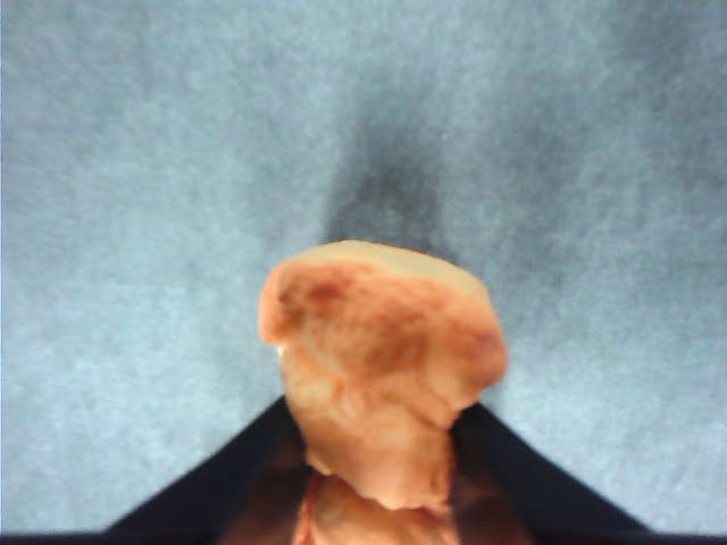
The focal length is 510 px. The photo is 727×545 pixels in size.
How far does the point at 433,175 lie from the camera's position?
0.413 ft

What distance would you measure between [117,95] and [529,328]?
0.403 ft

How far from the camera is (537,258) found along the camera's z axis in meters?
0.127

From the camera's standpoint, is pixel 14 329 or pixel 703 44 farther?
pixel 14 329

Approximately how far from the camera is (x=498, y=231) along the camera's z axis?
0.127 m

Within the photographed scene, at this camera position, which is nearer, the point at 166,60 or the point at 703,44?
the point at 703,44

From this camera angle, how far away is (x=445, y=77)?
120 millimetres

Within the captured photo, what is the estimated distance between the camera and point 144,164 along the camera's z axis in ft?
0.453

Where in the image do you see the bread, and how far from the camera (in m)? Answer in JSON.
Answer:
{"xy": [382, 385], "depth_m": 0.087}

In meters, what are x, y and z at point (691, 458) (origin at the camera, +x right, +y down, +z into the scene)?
(0.082, 0.048, 0.132)

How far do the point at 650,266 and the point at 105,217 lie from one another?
0.470 ft

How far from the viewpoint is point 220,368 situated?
0.492 ft

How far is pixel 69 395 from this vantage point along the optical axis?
6.36 inches

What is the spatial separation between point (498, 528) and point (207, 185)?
106 mm

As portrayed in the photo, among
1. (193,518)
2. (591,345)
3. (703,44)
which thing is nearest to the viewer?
(193,518)

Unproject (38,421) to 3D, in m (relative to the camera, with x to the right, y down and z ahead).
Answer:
(-0.108, 0.049, 0.167)

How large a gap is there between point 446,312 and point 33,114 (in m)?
0.127

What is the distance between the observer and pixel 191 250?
0.466 ft
